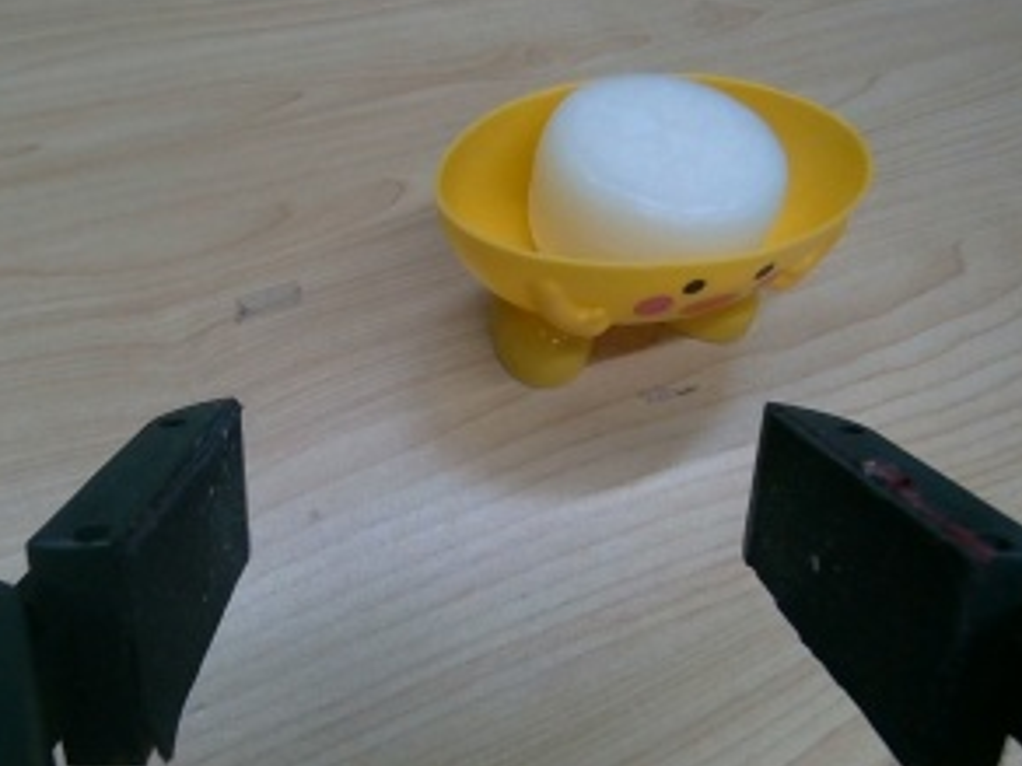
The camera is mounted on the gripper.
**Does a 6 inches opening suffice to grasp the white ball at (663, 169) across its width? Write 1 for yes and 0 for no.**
1

